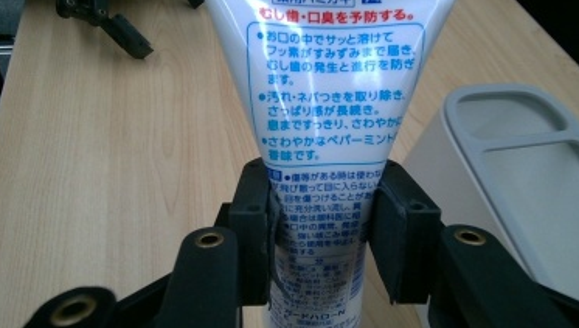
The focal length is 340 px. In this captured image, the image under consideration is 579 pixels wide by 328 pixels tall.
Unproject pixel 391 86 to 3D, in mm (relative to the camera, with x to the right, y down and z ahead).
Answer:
(23, -17, 75)

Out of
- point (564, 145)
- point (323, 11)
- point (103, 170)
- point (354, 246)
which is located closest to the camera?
point (323, 11)

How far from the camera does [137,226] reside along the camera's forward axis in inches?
9.15

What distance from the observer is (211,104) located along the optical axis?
11.65 inches

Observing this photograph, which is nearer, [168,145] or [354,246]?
[354,246]

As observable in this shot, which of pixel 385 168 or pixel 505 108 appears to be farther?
pixel 505 108

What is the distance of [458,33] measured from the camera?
39.8 centimetres

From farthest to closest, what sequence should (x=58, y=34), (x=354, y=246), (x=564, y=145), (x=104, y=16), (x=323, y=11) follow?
(x=58, y=34) > (x=104, y=16) > (x=564, y=145) > (x=354, y=246) > (x=323, y=11)

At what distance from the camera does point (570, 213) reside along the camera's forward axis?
18.0 centimetres

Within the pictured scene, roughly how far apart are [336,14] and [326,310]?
0.080 meters

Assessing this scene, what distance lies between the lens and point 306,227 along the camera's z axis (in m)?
0.088

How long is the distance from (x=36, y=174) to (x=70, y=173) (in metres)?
0.022

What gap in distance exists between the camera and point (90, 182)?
245 millimetres

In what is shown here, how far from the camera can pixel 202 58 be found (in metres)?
0.324

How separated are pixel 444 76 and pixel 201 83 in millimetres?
251

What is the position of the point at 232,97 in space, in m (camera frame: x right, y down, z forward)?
(-0.051, -0.060, 0.303)

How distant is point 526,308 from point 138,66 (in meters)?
0.332

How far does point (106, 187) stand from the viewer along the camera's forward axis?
0.244 meters

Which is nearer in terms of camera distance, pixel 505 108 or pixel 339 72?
pixel 339 72

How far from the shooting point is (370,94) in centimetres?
7.6

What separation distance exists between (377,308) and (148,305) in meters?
0.194

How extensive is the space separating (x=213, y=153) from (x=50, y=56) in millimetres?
181

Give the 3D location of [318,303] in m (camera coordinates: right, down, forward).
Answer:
(0.009, 0.041, 0.098)
